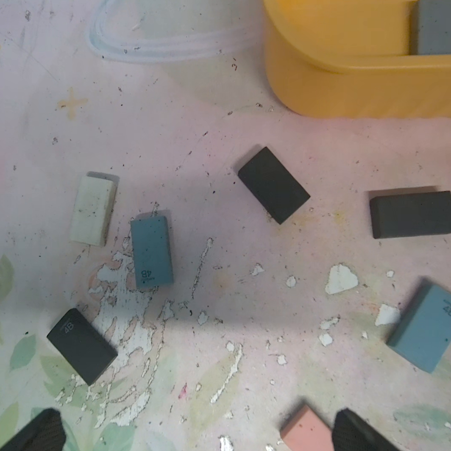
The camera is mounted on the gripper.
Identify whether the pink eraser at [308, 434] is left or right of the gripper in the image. My answer: right.
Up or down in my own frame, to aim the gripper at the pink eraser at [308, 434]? Move down.
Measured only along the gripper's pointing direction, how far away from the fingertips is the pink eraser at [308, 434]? 4.3 centimetres in the pointing direction.
